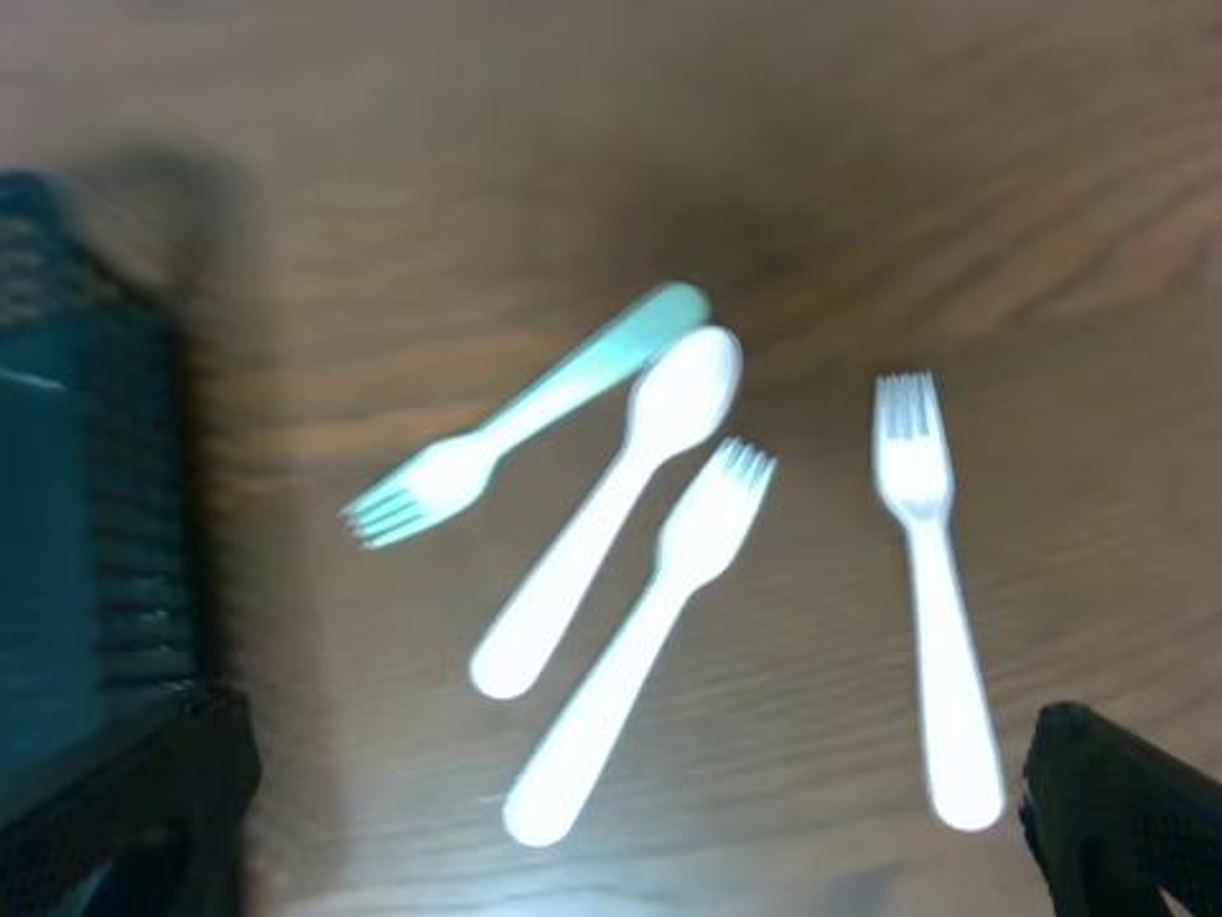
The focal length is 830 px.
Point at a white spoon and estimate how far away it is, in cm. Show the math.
Location: (683, 393)
Opposite edges: (473, 687), (730, 331)
Apparent size = sqrt((730 - 473)^2 + (687 - 331)^2) = 439 px
Actual size ≈ 16.8 cm
Depth = focal length * actual size / apparent size = 830 * 16.8 / 439 = 31.8 cm
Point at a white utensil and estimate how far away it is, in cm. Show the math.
Location: (706, 526)
Opposite edges: (520, 838), (753, 450)
Apparent size = sqrt((753 - 520)^2 + (838 - 450)^2) = 453 px
Actual size ≈ 16.6 cm
Depth = focal length * actual size / apparent size = 830 * 16.6 / 453 = 30.4 cm
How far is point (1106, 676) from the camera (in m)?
0.293
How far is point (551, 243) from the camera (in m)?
0.343
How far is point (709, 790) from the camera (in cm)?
29.5
